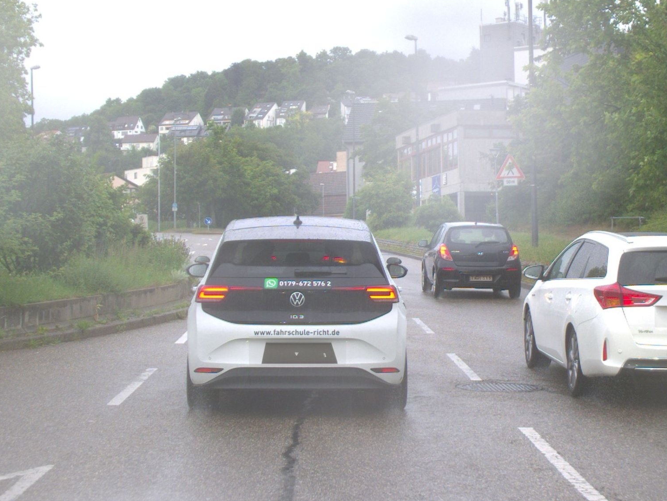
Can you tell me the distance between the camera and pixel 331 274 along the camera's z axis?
1130 cm

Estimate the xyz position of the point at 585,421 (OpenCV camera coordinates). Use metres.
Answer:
(1.94, 1.31, 11.67)

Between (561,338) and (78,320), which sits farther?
(78,320)

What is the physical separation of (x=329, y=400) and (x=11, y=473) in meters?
2.84

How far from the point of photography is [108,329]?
19195 mm

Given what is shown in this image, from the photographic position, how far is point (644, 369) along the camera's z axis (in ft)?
39.5

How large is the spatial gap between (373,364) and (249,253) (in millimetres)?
1267

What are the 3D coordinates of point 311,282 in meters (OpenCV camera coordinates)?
(-0.16, 0.23, 11.30)

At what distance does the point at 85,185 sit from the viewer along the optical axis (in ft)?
70.9

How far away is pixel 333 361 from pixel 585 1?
2705cm

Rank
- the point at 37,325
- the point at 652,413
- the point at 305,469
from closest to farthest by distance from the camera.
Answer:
the point at 305,469 < the point at 652,413 < the point at 37,325

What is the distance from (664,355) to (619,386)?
0.44 metres

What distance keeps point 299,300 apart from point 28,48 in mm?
65012

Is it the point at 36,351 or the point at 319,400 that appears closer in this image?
the point at 319,400

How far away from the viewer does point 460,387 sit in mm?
13986

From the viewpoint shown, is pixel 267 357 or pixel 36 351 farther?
pixel 36 351

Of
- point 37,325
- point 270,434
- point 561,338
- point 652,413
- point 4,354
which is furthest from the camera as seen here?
point 37,325

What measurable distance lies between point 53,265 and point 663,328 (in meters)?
11.4

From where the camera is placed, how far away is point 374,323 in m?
11.3

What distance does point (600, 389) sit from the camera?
40.6 feet

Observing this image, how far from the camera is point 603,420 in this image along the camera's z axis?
39.1 ft

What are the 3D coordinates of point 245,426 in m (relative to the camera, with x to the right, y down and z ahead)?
(-0.64, 1.29, 11.19)

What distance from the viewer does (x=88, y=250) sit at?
21704 millimetres
